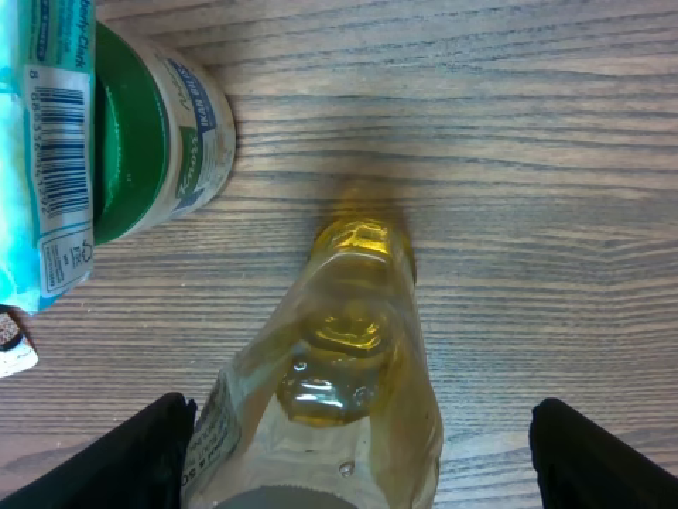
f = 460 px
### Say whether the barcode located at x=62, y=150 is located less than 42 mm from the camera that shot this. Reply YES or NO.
NO.

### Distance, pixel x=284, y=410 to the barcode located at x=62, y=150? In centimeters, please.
7.1 cm

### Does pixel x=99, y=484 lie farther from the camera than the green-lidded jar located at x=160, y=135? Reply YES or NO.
NO.

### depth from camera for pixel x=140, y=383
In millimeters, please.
About 225 mm.

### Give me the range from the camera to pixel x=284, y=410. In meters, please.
It's roughly 0.076 m from the lens.

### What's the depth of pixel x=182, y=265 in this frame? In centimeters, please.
Roughly 20.8 cm.

